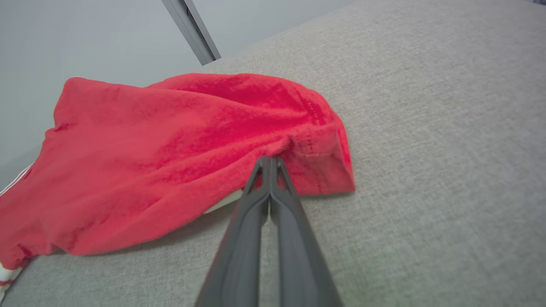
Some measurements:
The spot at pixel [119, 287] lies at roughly 121 millimeters from the camera.
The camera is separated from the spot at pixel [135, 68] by 590 millimeters.
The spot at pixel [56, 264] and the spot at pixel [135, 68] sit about 597 millimeters from each other.
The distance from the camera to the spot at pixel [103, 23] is 501 millimeters.
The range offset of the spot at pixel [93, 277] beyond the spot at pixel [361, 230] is 28 millimeters.
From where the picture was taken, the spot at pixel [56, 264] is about 147 millimeters away.
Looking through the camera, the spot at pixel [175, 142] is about 170 millimeters away.
